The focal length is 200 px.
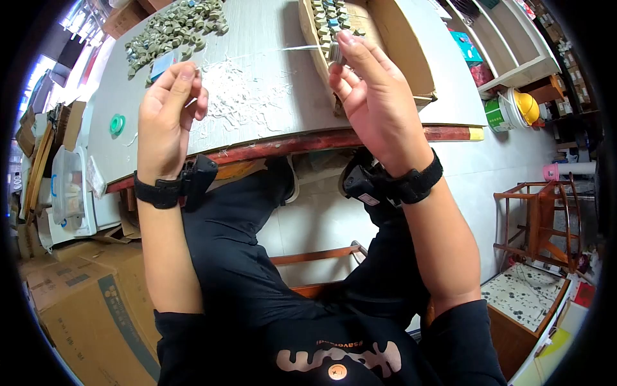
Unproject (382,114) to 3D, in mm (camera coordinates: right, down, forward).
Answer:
(62, -68, 151)

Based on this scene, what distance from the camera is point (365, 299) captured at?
311mm

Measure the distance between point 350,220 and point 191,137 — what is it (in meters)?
0.82

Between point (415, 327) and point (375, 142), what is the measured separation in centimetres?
44.0

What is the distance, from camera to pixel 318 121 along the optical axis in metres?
0.34

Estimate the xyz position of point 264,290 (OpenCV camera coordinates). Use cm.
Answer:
(-7.9, 17.3, 31.5)

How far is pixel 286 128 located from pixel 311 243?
29.69 inches

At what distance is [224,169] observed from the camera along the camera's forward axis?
77.9 centimetres

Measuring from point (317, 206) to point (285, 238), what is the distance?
0.23 meters

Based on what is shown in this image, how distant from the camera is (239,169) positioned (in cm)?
83.6

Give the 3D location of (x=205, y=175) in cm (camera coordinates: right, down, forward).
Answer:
(-12.6, -2.2, 21.8)

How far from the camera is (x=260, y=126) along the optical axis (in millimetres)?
328

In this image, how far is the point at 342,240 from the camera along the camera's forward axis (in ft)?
3.17

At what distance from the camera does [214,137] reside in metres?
0.33

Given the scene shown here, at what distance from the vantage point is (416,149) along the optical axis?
15.4 cm

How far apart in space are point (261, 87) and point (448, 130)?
0.42 meters

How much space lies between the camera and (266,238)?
885 millimetres

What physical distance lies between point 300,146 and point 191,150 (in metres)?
0.21
